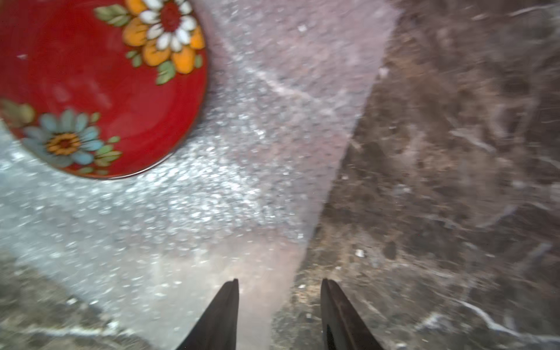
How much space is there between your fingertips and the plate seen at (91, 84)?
Approximately 8.0 in.
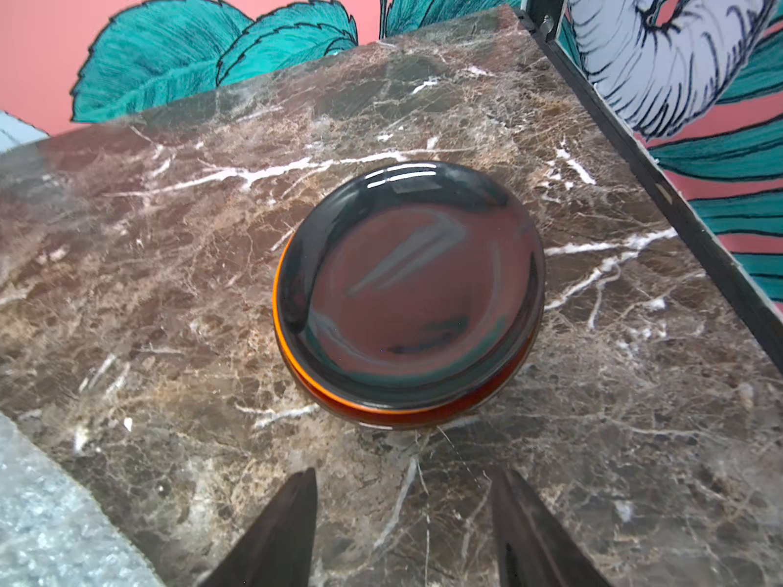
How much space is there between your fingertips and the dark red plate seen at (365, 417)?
Approximately 2.6 in.
